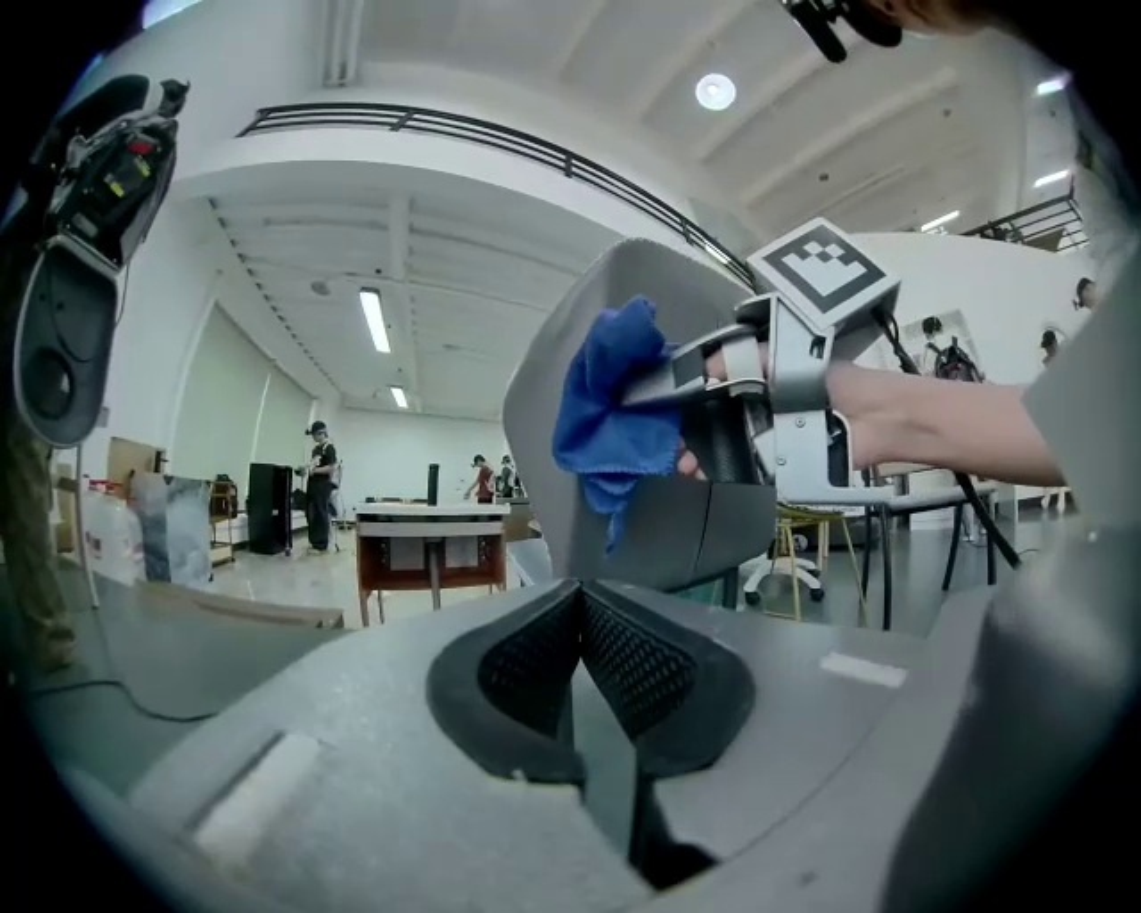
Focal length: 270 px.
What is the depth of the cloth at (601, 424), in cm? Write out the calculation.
Physical span ≈ 9.1 cm
Edges: (555, 427), (679, 420)
Span in pixels = √((679 - 555)² + (427 - 420)²) = 124 px
Distance from the camera = focal length × physical span / span in pixels = 270 × 9.1 / 124 = 19.8 cm
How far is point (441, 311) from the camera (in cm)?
278.2
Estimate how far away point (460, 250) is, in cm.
196.9
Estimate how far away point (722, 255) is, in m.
2.886
